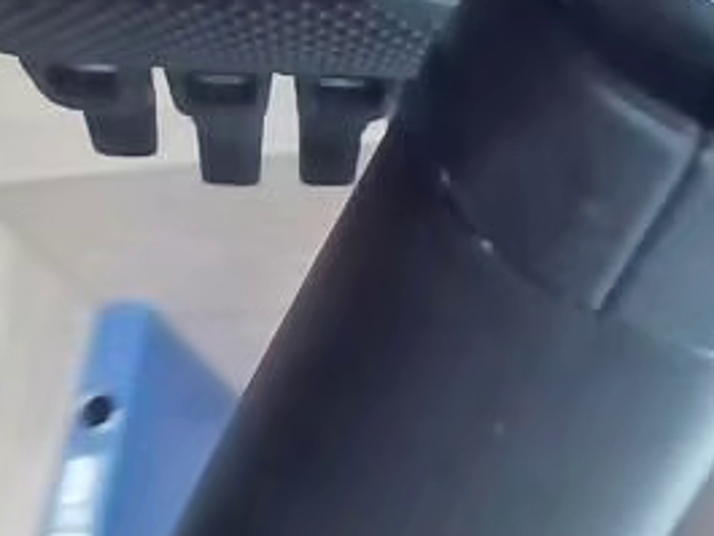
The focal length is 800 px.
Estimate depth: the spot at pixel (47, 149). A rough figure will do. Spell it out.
three hundred eighty-nine millimetres
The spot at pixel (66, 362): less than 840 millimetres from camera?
yes
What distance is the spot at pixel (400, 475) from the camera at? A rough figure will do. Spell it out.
fifty-two millimetres
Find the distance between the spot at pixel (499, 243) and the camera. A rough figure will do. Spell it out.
forty-eight millimetres
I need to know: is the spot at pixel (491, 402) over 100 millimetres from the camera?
no
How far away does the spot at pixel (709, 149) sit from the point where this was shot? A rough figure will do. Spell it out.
forty-two millimetres
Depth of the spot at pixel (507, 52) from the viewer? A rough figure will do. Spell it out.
forty-seven millimetres
